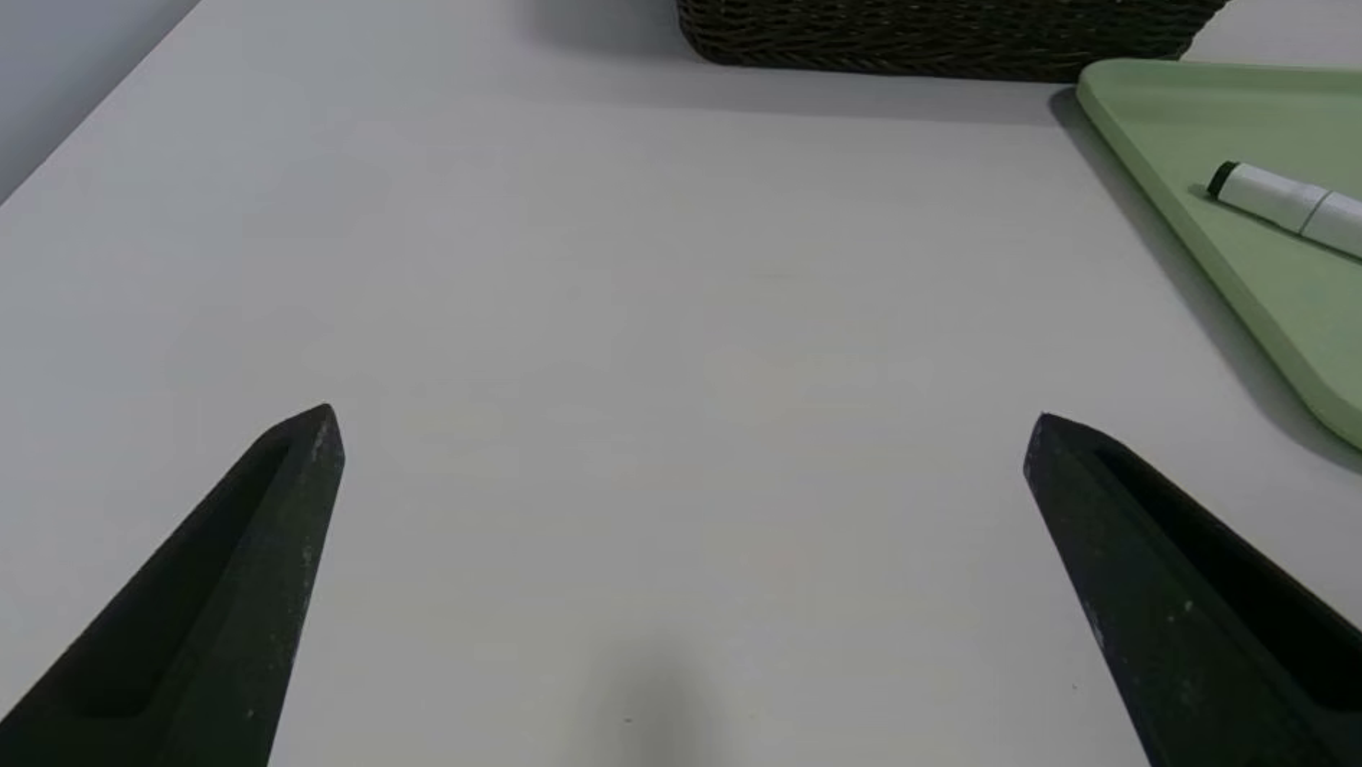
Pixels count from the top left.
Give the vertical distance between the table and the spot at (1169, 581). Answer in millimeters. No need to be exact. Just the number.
104
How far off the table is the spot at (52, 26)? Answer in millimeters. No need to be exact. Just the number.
26
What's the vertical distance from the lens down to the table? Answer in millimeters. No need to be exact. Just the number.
174
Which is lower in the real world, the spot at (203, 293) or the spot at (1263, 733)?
spot at (203, 293)
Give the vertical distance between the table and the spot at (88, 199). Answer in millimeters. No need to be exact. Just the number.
0
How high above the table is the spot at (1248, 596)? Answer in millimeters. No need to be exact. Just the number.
105
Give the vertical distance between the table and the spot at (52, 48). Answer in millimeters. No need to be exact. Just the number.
20
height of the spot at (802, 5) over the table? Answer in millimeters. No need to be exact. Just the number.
32
